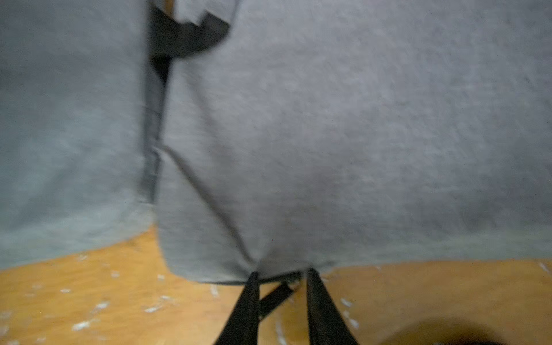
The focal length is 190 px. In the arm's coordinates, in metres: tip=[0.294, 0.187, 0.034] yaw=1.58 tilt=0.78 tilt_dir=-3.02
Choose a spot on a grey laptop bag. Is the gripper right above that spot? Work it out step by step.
Grey laptop bag: pixel (358, 134)
Where the gripper would land: (277, 278)
Gap right in the image ≈ 0.045 m
Gap up in the image ≈ 0.070 m
Image right, in the arm's axes = (cos(yaw), sin(yaw)) = (cos(1.58), sin(1.58)) = (-0.009, 1.000)
Image up, in the arm's axes = (-sin(yaw), cos(yaw)) = (-1.000, -0.009)
Move = gap right * image right + gap up * image up = 0.045 * (-0.009, 1.000) + 0.070 * (-1.000, -0.009) = (-0.070, 0.044) m
New position = tip + move = (0.294, 0.187) + (-0.070, 0.044) = (0.224, 0.231) m
Length of the move = sqrt((-0.070)^2 + 0.044^2) = 0.083 m
Lined up (within 0.02 m)? 0.083 >= 0.02, so no
